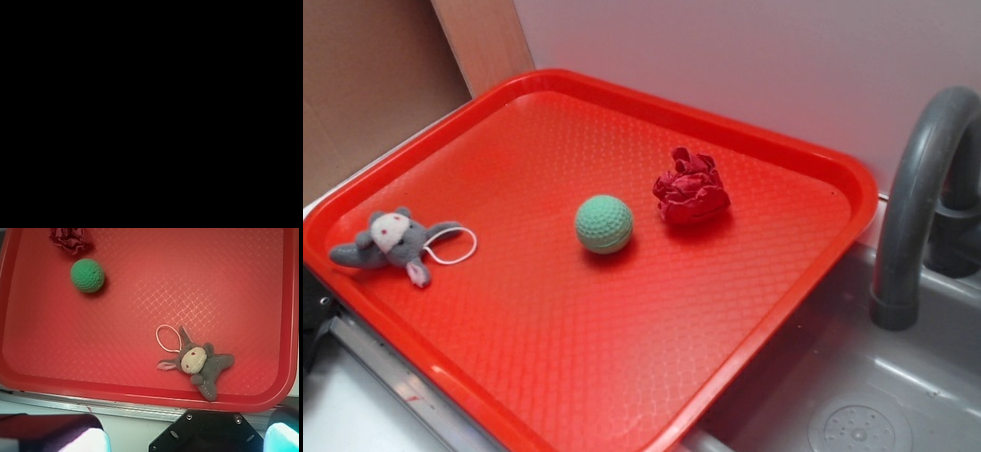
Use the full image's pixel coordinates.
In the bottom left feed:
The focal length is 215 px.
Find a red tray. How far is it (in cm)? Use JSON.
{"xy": [145, 236], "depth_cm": 28.8}
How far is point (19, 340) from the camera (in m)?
0.285
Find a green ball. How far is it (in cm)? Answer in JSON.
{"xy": [87, 276], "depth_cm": 25.0}
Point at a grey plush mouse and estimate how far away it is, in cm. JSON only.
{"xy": [198, 361], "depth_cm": 24.1}
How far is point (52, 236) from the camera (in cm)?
25.6
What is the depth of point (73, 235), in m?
0.263
